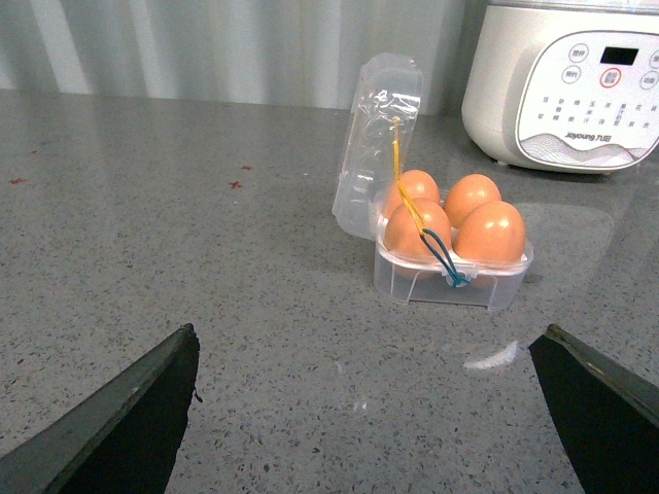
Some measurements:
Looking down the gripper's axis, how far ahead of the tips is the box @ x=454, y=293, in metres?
0.137 metres
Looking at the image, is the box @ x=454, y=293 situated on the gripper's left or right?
right
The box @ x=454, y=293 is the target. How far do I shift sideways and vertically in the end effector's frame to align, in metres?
0.072 metres right and 0.084 metres down
